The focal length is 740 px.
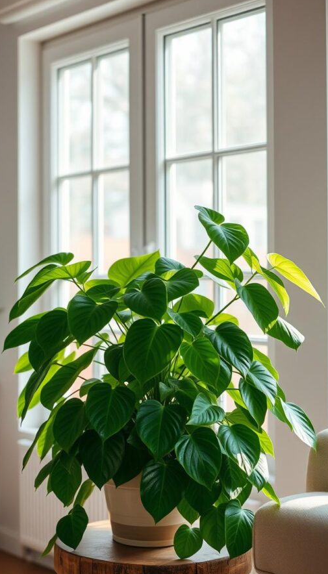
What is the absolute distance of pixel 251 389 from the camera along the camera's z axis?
1560 millimetres

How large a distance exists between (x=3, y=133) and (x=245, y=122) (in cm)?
133

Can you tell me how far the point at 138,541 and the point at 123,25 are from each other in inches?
82.7

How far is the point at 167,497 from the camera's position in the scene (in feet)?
4.91

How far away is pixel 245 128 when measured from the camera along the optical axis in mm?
2606

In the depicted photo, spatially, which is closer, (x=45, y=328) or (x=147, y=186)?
(x=45, y=328)

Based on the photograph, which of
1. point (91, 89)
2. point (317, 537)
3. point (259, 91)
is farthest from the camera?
point (91, 89)

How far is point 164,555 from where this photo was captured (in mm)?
1602

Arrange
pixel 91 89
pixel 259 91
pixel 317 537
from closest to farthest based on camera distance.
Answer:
1. pixel 317 537
2. pixel 259 91
3. pixel 91 89

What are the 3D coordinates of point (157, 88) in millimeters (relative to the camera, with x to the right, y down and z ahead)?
(-25, -763, 2858)

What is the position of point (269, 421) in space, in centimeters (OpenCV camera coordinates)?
(34, 44, 244)

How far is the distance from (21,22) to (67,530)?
2453mm

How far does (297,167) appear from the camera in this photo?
2.21 metres

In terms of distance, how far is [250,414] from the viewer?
5.26 ft

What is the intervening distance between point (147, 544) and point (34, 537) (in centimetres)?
168

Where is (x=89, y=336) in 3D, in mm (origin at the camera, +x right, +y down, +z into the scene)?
(-147, 97, 1473)

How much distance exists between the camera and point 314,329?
215 centimetres

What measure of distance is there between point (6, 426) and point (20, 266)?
731 mm

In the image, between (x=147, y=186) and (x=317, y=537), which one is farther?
(x=147, y=186)

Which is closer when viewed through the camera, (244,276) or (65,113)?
(244,276)

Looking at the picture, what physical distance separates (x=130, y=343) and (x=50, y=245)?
1974 mm

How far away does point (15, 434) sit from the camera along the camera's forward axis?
3330mm

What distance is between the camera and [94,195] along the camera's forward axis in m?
3.17
